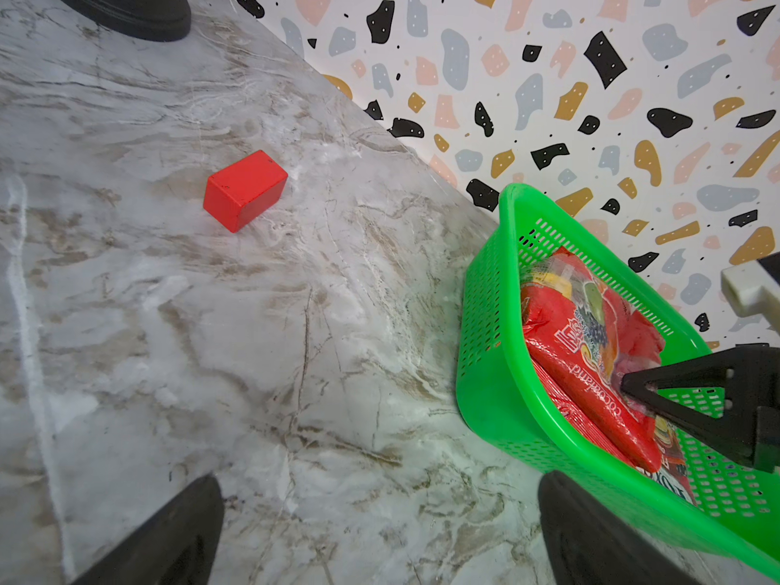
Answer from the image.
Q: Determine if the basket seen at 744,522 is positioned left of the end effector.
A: No
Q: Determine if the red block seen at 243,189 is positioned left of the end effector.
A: Yes
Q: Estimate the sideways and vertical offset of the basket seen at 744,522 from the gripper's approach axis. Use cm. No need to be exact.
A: The in-plane displacement from the gripper axis to the basket seen at 744,522 amounts to 35 cm to the right and 22 cm down.
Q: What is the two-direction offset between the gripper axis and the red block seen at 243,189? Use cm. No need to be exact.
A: It's 9 cm to the left and 5 cm up.
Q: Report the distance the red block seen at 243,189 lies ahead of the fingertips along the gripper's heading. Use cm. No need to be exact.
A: 18 cm from the fingertips.
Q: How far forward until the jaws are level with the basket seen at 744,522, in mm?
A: Close to 128 mm.
